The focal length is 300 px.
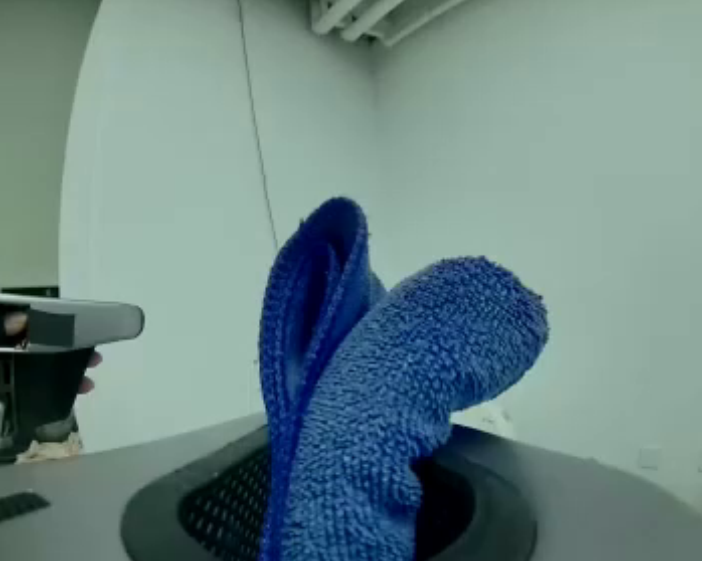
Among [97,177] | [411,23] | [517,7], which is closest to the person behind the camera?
[97,177]

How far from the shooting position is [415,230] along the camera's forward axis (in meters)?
1.634

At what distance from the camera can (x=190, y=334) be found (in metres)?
0.997

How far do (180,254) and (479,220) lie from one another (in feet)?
4.174

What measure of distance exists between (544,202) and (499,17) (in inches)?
36.91

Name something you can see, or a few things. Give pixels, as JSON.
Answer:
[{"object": "cloth", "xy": [367, 403]}]

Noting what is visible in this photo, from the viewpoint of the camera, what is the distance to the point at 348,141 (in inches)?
61.03

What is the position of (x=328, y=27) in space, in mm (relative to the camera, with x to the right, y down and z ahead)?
(-108, -1371, 1344)

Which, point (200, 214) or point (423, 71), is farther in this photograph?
point (423, 71)

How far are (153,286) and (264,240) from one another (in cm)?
46.8

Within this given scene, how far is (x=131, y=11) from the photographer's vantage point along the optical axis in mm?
789

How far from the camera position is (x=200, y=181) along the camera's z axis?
3.380ft

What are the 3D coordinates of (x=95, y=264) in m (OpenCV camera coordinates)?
(-0.813, -0.044, 0.791)

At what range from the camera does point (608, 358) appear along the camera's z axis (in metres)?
0.970

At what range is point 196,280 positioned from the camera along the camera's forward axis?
1.020 meters

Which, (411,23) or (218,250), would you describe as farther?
(411,23)

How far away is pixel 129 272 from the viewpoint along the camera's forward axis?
0.864 metres

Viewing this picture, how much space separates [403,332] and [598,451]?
153.3cm
